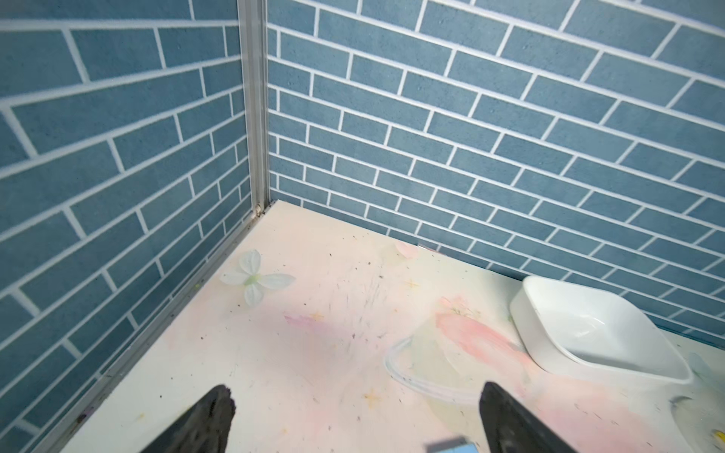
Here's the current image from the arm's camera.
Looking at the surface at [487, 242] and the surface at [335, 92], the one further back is the surface at [487, 242].
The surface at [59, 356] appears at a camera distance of 28 cm.
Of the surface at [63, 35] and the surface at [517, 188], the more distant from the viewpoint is the surface at [517, 188].
